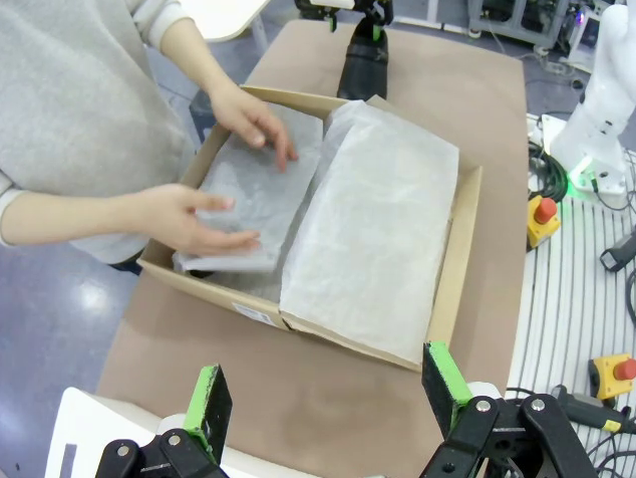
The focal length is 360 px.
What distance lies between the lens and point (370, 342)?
0.399 metres

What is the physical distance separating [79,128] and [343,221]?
387 mm

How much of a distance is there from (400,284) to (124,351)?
43.2 centimetres

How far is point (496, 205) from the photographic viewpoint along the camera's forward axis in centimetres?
54.5

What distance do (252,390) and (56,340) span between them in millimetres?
1602

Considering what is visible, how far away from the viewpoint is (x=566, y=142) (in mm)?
623

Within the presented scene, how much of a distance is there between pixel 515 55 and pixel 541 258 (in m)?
2.013

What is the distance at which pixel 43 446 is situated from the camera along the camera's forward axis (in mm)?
1207

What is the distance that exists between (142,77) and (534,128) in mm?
821

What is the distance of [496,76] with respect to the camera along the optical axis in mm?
674

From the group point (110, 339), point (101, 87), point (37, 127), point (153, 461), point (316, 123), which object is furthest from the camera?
point (110, 339)

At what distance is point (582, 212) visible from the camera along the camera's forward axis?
62.6 centimetres

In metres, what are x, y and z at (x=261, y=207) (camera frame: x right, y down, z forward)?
(-0.081, -0.045, 0.510)

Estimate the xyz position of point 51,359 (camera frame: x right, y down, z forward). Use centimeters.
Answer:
(-134.3, 58.1, 140.5)

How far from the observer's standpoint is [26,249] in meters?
1.697

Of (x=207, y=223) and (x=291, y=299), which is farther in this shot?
(x=207, y=223)

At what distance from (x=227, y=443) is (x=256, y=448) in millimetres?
42

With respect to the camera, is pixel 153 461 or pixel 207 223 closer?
pixel 153 461

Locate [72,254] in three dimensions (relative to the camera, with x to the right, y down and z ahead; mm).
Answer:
(-1319, 68, 1644)

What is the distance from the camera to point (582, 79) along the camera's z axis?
5.949 feet

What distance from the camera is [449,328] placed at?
0.408 meters

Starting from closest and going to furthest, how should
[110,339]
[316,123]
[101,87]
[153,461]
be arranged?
[153,461], [101,87], [316,123], [110,339]
